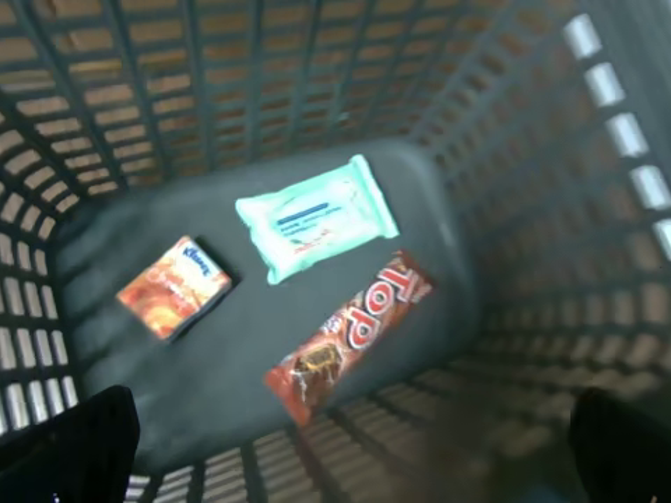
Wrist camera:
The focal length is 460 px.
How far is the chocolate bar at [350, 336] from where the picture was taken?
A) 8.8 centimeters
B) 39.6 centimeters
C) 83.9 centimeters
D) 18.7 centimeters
B

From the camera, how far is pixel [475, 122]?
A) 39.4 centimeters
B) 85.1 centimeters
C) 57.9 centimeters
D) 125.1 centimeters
A

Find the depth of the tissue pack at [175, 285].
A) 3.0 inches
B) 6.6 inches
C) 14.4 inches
C

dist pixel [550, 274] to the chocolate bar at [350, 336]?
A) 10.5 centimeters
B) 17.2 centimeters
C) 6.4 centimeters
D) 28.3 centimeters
B

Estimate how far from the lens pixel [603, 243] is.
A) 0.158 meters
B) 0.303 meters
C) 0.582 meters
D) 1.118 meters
B

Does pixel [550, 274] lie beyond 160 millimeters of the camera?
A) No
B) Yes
B

